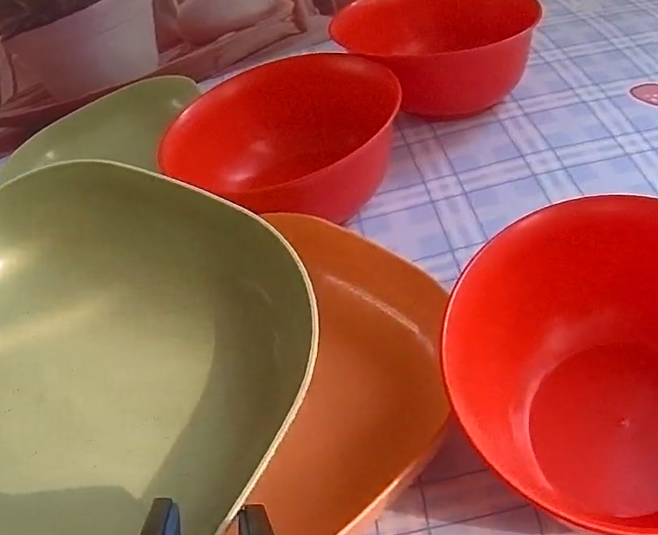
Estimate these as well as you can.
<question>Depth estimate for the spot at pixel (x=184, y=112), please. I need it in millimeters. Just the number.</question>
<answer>321</answer>
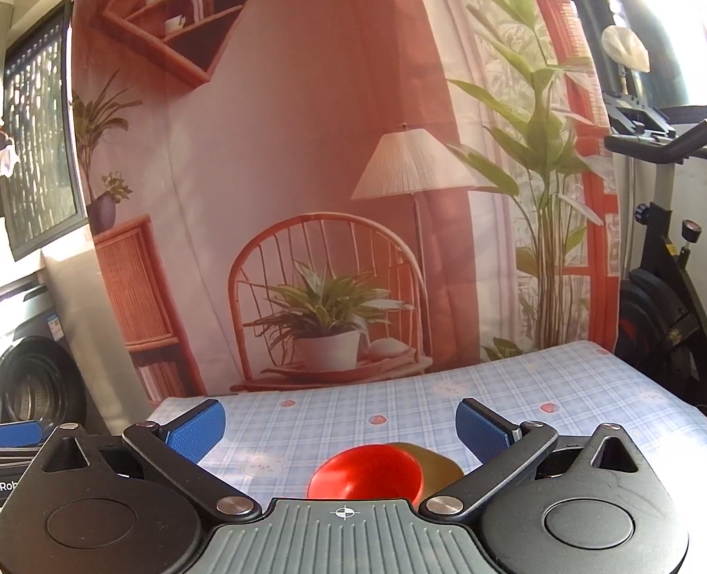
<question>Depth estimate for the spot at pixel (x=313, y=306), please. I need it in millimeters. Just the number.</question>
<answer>721</answer>
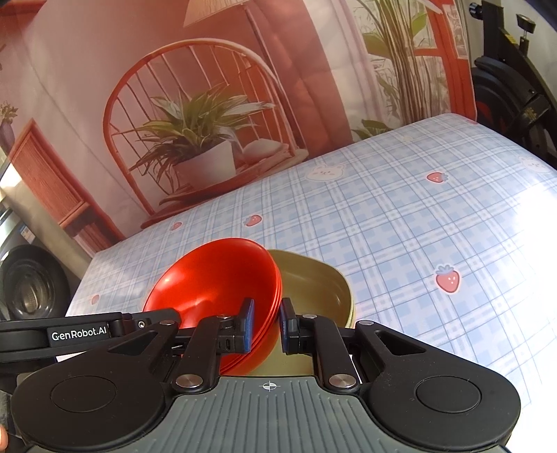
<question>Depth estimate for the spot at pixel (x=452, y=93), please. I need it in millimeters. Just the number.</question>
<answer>423</answer>
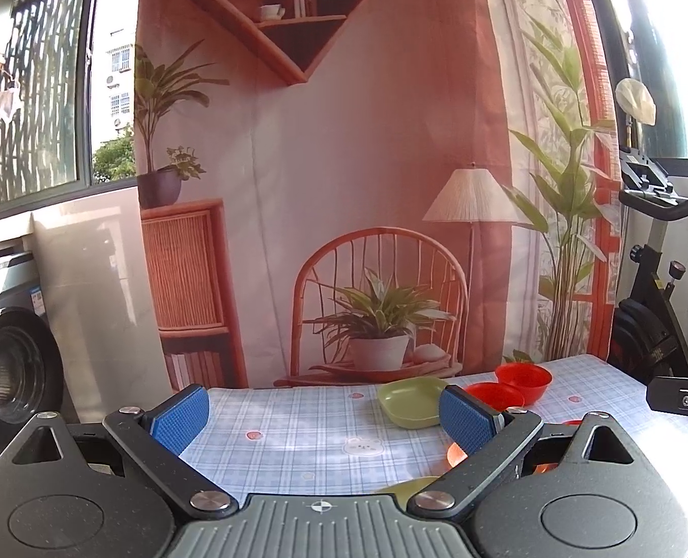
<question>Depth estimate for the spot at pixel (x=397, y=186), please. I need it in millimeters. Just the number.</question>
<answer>778</answer>
